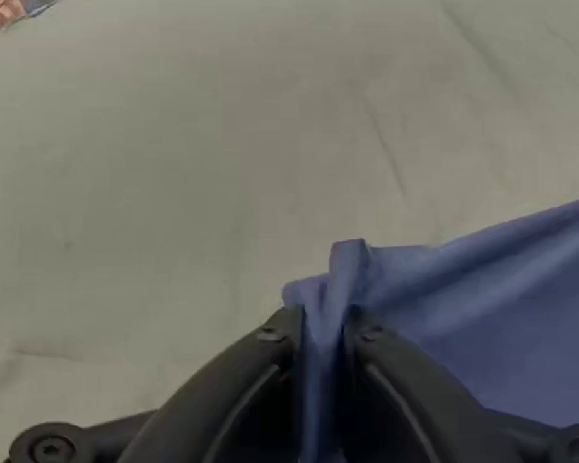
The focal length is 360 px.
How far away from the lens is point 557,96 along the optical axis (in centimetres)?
20.1

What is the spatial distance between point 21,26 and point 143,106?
70.0 cm

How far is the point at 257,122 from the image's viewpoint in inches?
9.64

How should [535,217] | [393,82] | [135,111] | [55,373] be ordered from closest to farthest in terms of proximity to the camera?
[535,217] → [55,373] → [393,82] → [135,111]

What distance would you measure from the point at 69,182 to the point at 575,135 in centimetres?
37.6

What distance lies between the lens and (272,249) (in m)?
0.191

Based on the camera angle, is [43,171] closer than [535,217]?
No

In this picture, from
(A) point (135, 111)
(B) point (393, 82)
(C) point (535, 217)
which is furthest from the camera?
(A) point (135, 111)

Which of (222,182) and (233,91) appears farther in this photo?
(233,91)

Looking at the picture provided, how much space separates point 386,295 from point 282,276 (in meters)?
0.062

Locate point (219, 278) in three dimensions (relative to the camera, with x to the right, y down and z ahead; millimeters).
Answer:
(-36, 25, 187)

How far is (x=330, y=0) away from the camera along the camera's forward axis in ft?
1.085

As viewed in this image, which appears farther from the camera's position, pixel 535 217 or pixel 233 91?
pixel 233 91

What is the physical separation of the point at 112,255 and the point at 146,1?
45.9 centimetres

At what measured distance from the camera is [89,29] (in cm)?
44.6

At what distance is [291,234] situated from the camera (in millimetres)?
193

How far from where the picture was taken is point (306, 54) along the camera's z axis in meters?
0.280

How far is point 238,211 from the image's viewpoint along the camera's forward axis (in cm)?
20.7

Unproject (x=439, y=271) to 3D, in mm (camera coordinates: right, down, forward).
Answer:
(57, 17, 132)

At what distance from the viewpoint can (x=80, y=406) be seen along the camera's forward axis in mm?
161

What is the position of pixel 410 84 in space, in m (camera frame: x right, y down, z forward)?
(0.089, -0.106, 0.236)

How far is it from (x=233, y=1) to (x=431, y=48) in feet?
0.874

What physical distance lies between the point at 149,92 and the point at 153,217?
14.8 cm
